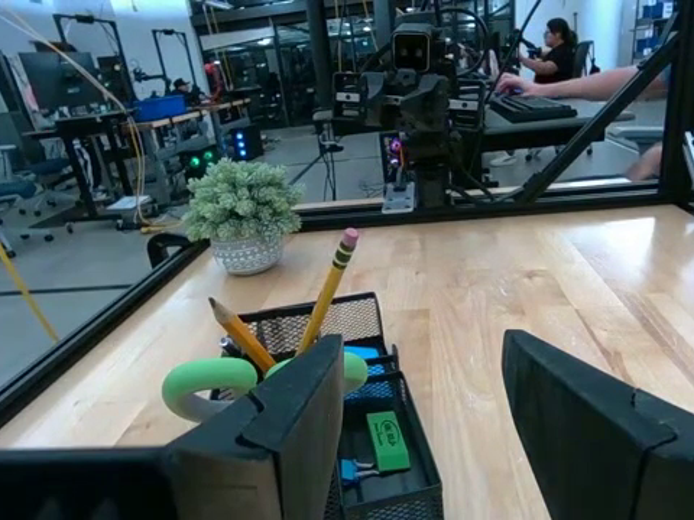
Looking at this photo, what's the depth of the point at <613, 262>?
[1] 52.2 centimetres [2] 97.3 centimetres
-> [1] 52.2 centimetres
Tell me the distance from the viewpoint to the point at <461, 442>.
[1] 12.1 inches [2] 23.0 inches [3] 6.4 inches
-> [1] 12.1 inches
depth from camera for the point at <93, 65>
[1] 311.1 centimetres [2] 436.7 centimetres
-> [2] 436.7 centimetres
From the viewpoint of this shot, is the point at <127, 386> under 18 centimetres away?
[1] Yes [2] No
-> [2] No
